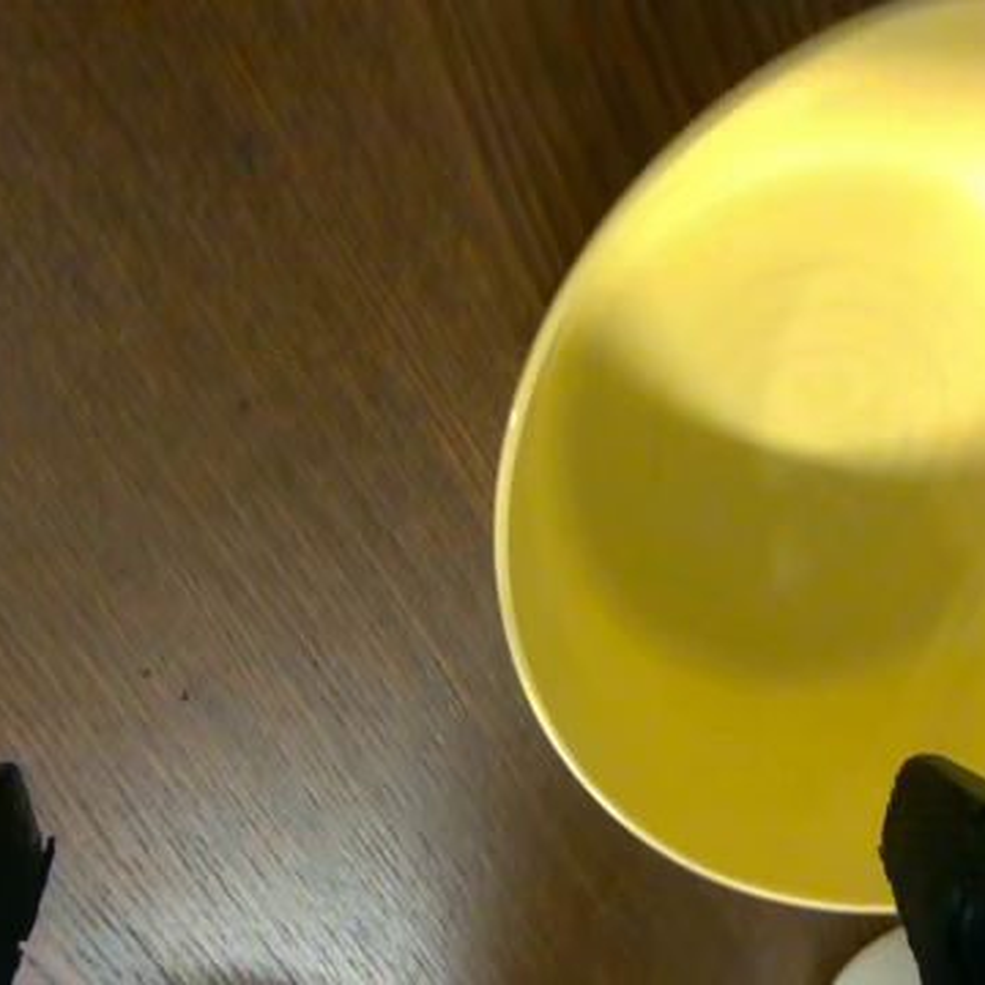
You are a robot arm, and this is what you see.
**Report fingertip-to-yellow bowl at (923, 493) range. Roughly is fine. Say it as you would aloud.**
ten centimetres

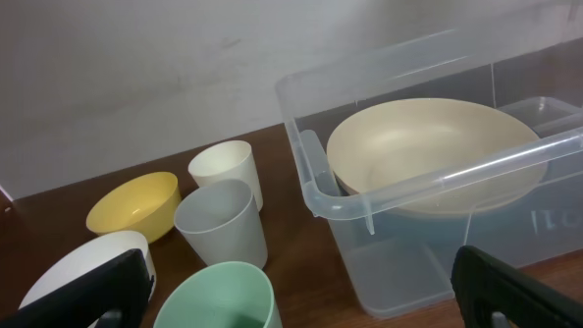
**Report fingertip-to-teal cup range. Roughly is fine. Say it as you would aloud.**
seventeen centimetres

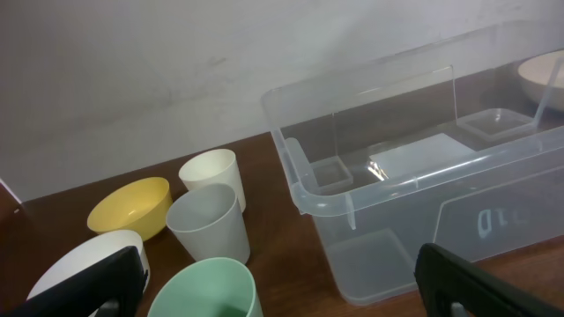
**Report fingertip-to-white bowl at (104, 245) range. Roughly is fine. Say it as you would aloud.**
thirty-five centimetres

